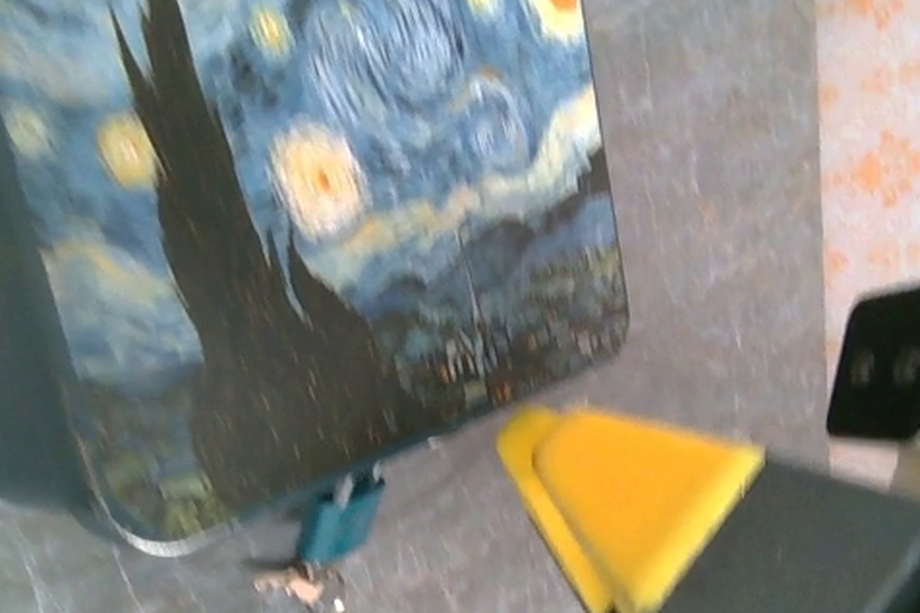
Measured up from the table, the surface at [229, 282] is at three inches.
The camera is eight inches above the table.
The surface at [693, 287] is zero inches above the table.
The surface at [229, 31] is three inches above the table.
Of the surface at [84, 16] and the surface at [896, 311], the surface at [896, 311] is higher.
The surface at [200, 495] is three inches above the table.
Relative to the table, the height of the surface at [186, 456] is three inches.
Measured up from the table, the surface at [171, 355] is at three inches.
